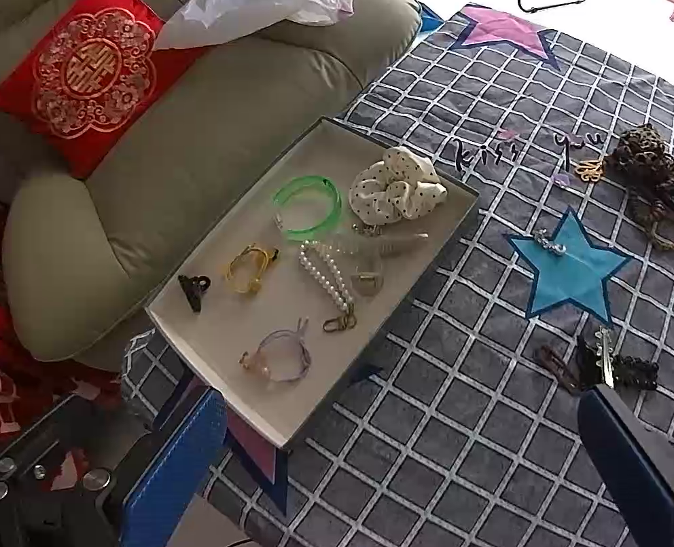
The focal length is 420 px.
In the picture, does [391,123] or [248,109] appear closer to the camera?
[391,123]

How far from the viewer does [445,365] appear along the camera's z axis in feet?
1.15

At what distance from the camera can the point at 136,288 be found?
2.073 ft

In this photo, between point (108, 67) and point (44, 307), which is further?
point (108, 67)

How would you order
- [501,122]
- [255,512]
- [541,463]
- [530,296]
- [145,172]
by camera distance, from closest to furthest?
[541,463], [255,512], [530,296], [501,122], [145,172]

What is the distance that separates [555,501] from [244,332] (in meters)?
0.33

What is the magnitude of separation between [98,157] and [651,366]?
38.91 inches

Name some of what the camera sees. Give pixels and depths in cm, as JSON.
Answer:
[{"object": "flat grey tray", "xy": [415, 258], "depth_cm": 39.4}, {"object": "leopard-print scrunchie", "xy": [650, 161], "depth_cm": 34.9}]

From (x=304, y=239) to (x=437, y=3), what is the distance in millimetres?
1649

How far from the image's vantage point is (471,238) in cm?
39.5

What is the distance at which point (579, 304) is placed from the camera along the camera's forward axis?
34.4 centimetres

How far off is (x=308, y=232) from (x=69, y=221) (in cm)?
54.7

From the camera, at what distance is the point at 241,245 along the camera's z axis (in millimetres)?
446

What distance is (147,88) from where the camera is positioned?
782 millimetres

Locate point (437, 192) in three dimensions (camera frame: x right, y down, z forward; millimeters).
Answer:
(91, -75, 370)

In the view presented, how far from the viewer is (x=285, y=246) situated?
0.43 m

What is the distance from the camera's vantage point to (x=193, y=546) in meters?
0.82

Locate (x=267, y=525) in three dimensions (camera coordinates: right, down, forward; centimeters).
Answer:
(-6.9, 21.9, 31.6)
